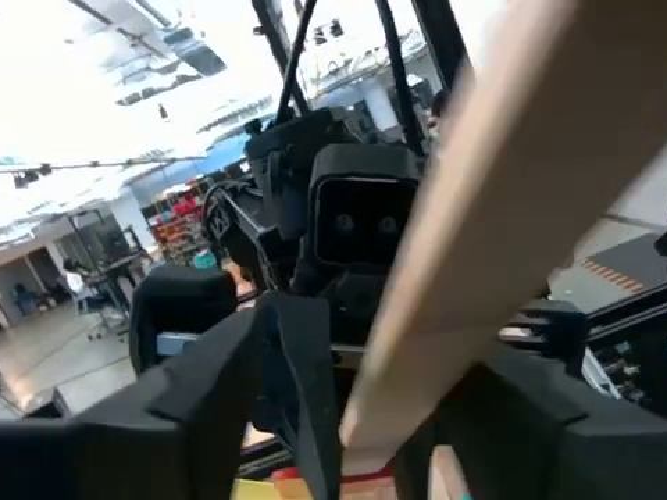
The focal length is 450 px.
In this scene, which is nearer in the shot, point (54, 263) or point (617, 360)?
point (617, 360)

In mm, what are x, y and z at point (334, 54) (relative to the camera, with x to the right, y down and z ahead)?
(1, -1652, 3821)

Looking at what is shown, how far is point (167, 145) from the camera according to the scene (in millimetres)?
4247

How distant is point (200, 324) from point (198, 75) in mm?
4417

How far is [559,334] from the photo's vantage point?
0.177 meters

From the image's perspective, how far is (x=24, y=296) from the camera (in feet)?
14.219

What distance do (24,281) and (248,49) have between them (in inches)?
124.94

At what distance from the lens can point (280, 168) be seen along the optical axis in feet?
0.802

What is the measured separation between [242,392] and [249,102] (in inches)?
176.24

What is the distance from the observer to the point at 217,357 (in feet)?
0.259

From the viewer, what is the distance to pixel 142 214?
437.6cm

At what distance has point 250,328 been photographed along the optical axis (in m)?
0.092

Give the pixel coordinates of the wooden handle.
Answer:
(405, 396)

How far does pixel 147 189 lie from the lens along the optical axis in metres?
4.355

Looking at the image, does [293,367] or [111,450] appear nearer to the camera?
[111,450]

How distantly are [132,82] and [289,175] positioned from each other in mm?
4444

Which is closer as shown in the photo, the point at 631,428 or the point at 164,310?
the point at 631,428

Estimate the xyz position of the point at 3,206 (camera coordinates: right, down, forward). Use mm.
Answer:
(-3175, -422, 4136)
